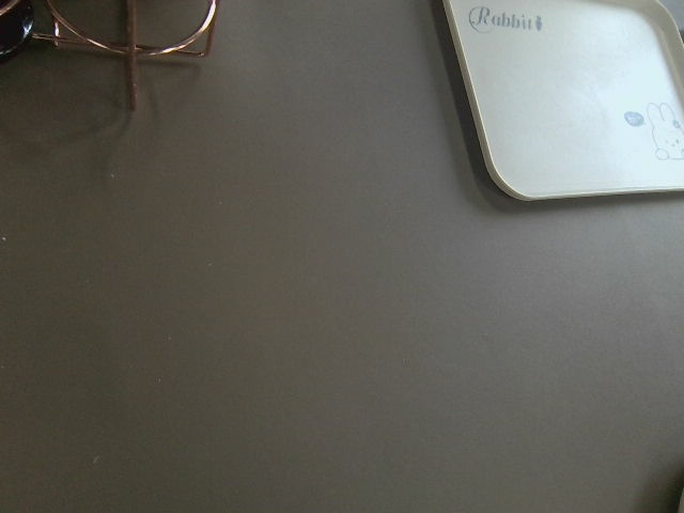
the spot at pixel (457, 221) further from lens than the spot at pixel (360, 362) yes
the spot at pixel (542, 402) further from lens than the spot at pixel (231, 218) yes
the spot at pixel (547, 74) further from lens than the spot at pixel (186, 212) yes
Tell me how far into the scene the spot at pixel (336, 246) sits, measured from the camera. (in inches) around 13 in
Q: distance between the spot at pixel (457, 221) and the spot at pixel (186, 212)? (in inches) around 8 in
How far is it from the spot at pixel (542, 402) over to the spot at pixel (336, 246)? (in inches) around 7 in
How far is the spot at pixel (231, 218) from the spot at pixel (547, 74)? (in inches) around 13 in
